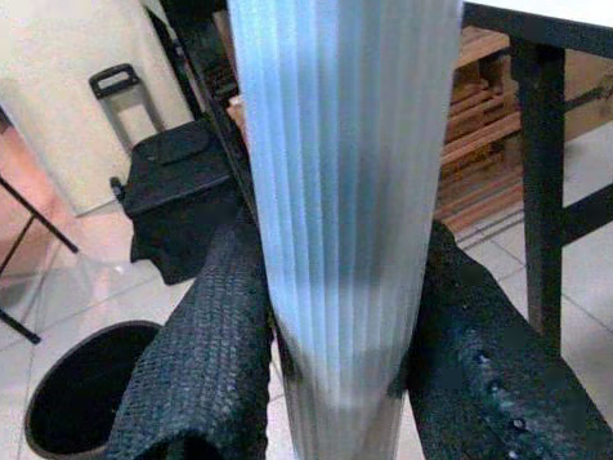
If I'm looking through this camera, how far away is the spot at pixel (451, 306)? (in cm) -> about 7.2 centimeters
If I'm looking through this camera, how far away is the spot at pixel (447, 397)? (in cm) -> about 6.8 centimeters
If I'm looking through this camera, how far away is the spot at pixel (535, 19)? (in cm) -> about 30.6 centimeters
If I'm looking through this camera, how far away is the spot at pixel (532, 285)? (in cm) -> about 54.8 centimeters
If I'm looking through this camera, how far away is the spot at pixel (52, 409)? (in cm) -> about 84.5 centimeters
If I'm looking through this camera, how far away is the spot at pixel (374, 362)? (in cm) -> about 7.3 centimeters
